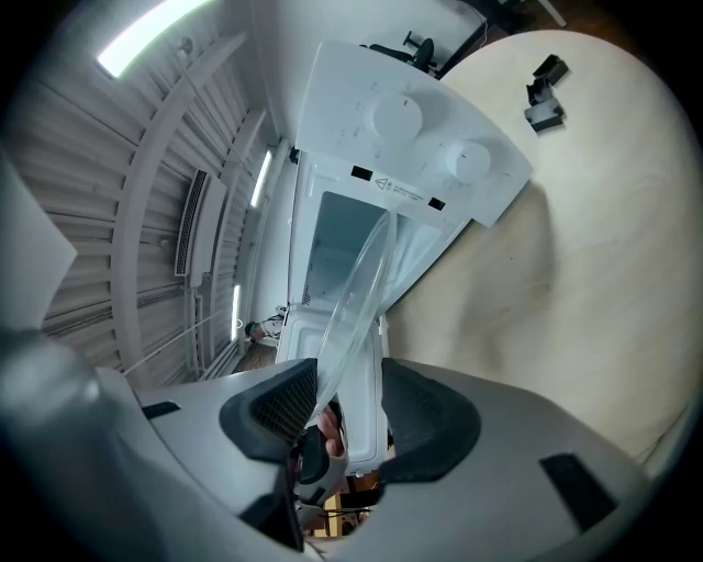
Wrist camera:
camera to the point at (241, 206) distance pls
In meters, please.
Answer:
From the viewpoint of this photo, the point at (241, 206) is 3.015 meters away.
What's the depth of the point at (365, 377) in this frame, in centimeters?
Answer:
The range from the camera to the point at (365, 377) is 35.4 centimeters.
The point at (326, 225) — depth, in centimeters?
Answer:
The z-distance from the camera to the point at (326, 225) is 49.4 centimeters.
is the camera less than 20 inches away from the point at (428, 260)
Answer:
yes
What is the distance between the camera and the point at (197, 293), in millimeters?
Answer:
The camera sees the point at (197, 293) at a depth of 2155 millimeters.
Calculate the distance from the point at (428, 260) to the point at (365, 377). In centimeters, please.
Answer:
Taking depth into account, the point at (428, 260) and the point at (365, 377) are 29.0 centimeters apart.
